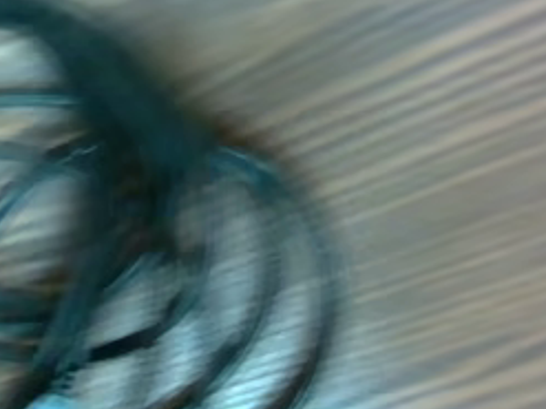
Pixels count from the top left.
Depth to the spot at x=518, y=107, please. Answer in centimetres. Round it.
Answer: 18
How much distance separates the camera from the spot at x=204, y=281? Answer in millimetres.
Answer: 184
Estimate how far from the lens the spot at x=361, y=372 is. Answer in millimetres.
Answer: 198
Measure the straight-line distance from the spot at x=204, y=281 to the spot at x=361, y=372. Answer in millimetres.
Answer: 49
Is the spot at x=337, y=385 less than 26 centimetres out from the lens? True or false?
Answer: true
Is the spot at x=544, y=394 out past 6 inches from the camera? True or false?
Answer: true
